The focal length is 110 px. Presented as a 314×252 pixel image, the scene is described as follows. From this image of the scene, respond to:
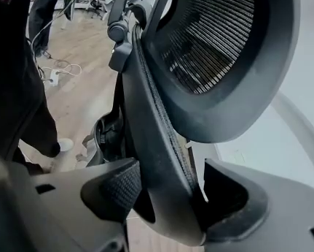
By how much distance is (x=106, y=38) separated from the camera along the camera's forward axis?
6.931 feet

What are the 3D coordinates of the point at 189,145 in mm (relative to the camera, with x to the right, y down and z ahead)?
(551, 335, 1833)

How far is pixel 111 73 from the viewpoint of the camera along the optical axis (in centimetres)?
165.9

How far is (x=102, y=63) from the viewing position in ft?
5.35

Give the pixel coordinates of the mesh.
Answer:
(212, 22)

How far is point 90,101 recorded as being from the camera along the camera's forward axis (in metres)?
1.20

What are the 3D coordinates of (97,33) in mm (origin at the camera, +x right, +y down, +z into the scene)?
(-1560, -2153, 2012)

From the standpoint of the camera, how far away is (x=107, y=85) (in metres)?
1.49

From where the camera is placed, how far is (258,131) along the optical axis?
0.92 metres

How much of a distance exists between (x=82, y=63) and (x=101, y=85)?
50.4 cm

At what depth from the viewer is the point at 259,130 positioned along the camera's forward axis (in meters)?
0.92

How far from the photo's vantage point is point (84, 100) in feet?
3.78
